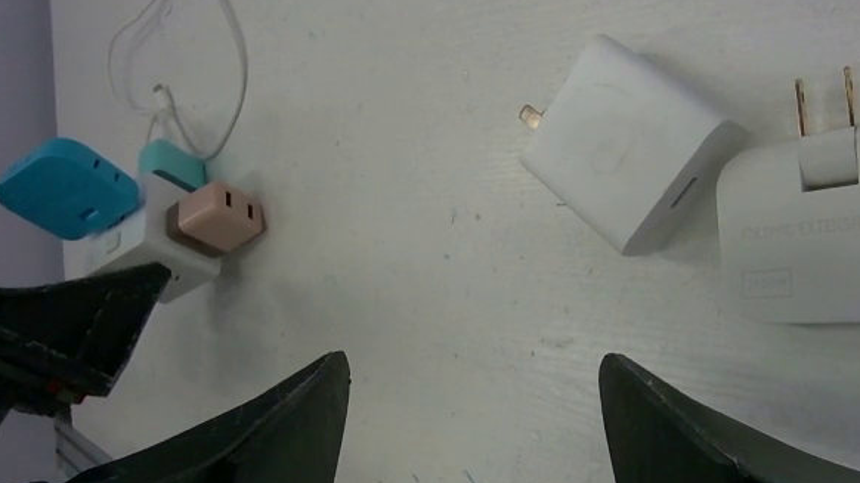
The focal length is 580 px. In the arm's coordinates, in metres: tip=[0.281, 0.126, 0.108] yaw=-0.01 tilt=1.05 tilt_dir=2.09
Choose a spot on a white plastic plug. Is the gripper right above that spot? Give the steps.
White plastic plug: at (136, 242)
Going straight down, the gripper lands at: (643, 337)
Offset right in the image ≈ -0.284 m
Offset up in the image ≈ 0.044 m
Image right, in the arm's axes = (cos(yaw), sin(yaw)) = (cos(-0.01), sin(-0.01)) = (1.000, -0.010)
Image up, in the arm's axes = (-sin(yaw), cos(yaw)) = (0.010, 1.000)
Move = offset right · image right + offset up · image up = -0.284 · (1.000, -0.010) + 0.044 · (0.010, 1.000) = (-0.284, 0.047) m
New position = tip + move = (0.281, 0.126) + (-0.284, 0.047) = (-0.003, 0.173) m
Length of the move = √((-0.284)² + 0.047²) = 0.288 m
Lined up (within 0.02 m)? 0.288 ≥ 0.02, so no
